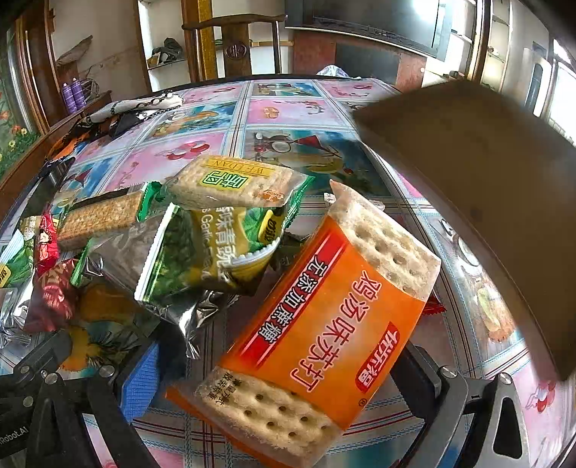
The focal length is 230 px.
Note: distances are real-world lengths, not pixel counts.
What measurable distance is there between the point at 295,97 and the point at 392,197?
28.9cm

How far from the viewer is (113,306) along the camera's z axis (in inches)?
4.34

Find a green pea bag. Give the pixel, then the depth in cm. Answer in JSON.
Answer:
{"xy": [206, 249], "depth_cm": 8.6}

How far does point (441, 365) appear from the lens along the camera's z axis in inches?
3.72

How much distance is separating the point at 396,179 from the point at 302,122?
0.145 metres

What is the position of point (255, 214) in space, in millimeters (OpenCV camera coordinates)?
(-14, -8, 98)

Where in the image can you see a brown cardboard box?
(483, 187)

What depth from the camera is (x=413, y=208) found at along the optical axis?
0.176 metres

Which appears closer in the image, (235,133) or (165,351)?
(165,351)

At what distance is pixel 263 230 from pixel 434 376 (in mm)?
89

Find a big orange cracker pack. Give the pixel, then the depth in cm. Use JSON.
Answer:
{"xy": [320, 333], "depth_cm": 7.3}

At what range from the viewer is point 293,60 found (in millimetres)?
1234

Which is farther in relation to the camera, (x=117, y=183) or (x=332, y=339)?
(x=117, y=183)

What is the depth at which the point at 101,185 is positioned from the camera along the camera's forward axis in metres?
0.195

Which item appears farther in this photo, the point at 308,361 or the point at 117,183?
the point at 117,183

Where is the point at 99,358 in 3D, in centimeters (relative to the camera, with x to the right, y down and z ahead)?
(-10.9, 7.0, 8.7)

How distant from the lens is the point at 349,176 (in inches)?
7.83

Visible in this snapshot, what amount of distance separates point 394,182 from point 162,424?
0.247m

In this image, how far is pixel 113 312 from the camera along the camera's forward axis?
4.25 inches

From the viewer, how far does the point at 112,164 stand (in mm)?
226
